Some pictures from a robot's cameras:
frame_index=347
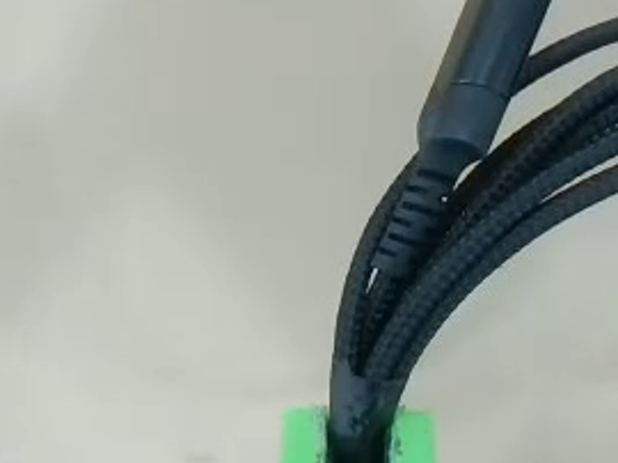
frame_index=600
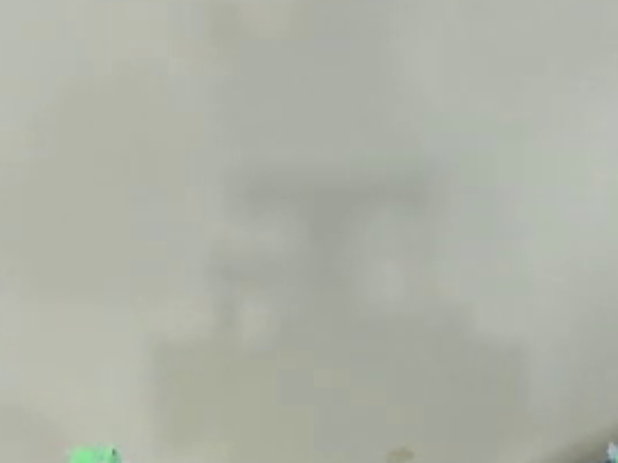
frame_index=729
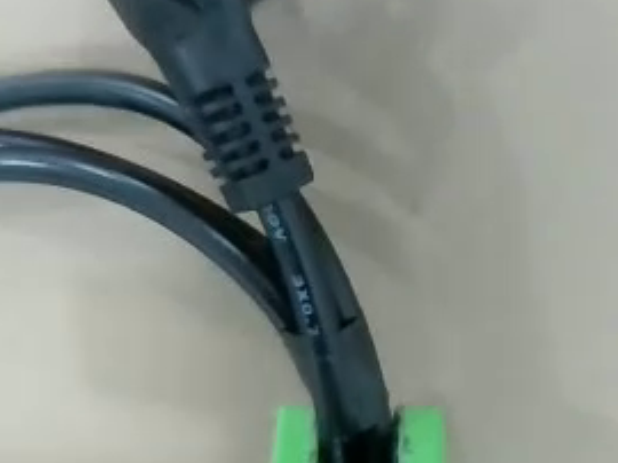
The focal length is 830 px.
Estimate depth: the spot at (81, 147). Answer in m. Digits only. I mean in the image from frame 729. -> 0.16
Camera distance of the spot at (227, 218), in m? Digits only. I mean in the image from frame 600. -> 0.36
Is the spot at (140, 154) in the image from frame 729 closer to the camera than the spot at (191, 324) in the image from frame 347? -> yes
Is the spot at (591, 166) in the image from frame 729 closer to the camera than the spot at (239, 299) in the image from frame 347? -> yes
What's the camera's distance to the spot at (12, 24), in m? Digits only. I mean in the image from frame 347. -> 0.30
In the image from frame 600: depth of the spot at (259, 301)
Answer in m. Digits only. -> 0.36
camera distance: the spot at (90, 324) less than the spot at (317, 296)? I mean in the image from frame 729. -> no
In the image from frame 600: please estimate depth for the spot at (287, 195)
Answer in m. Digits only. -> 0.36
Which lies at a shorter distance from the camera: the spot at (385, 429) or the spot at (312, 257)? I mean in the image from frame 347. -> spot at (385, 429)
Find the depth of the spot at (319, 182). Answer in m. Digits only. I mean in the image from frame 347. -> 0.30
